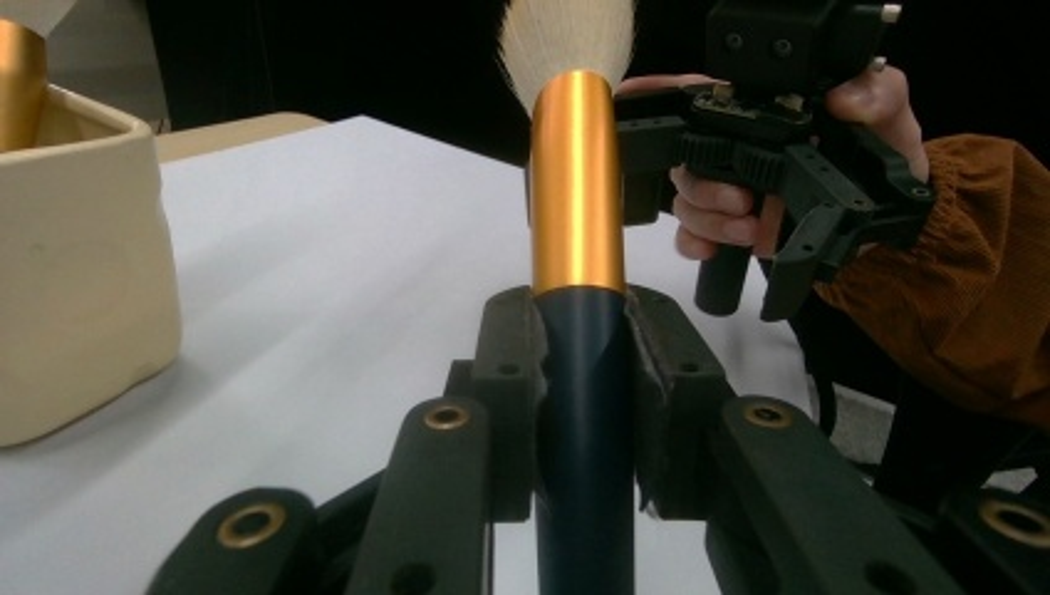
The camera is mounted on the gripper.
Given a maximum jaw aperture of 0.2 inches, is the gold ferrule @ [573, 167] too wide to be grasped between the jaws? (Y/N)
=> Y
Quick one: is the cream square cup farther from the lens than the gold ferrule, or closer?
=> Farther
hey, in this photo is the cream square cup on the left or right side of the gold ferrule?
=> Left
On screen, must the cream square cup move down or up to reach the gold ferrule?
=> Up
